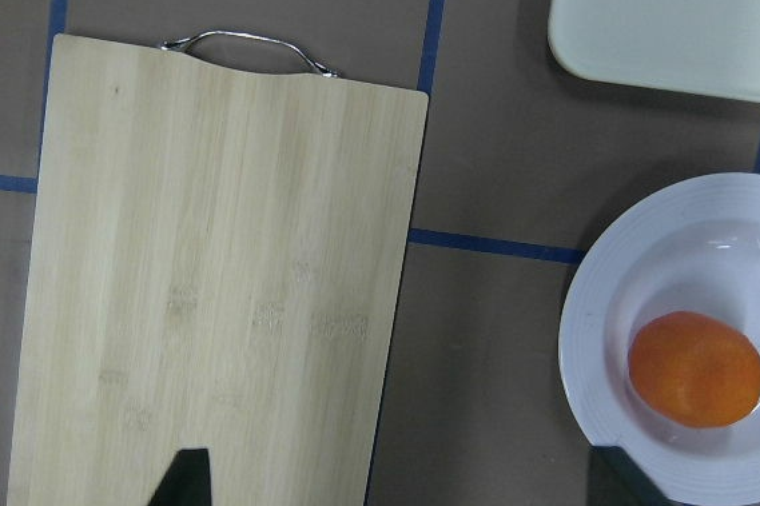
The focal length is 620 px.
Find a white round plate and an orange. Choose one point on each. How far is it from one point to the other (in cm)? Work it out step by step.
White round plate: pixel (687, 248), depth ≈ 41.5 cm
Orange: pixel (696, 369), depth ≈ 38.4 cm
Offset in the image plane ≈ 7.5 cm
Depth offset = 41.5 - 38.4 = 3.1 cm
Distance = √(offset in the image plane² + depth offset²) = √(7.5² + 3.1²) = 8.1 cm
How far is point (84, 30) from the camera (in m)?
0.396
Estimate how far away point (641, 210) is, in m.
0.401
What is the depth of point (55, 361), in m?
0.412
